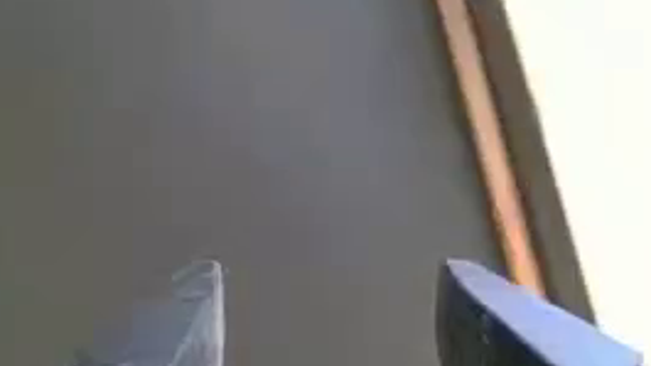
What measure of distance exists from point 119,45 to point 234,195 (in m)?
0.087

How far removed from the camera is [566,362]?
0.076 metres

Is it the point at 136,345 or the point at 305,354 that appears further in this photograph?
the point at 305,354

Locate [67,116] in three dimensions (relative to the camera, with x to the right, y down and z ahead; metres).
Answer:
(-0.116, -0.030, 0.350)

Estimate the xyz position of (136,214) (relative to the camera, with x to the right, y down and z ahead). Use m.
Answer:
(-0.086, 0.014, 0.354)

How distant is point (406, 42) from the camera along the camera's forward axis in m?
0.396

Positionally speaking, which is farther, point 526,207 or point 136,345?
point 526,207

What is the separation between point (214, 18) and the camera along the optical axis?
0.371m

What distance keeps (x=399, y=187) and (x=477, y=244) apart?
0.158ft

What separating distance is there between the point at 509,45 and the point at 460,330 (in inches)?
12.79

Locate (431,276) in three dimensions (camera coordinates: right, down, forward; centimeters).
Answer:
(5.0, 4.4, 38.9)

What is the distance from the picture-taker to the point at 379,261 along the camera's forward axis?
38.3 centimetres

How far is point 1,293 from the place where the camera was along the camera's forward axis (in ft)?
1.104

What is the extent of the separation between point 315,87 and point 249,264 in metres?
0.090

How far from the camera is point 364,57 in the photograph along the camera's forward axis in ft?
1.278

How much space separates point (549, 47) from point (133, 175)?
21.8 centimetres

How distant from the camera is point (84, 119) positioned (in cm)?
35.2

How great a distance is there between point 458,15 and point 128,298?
0.692 feet

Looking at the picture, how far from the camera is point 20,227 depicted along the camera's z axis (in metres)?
0.341

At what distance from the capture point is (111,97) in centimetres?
35.6
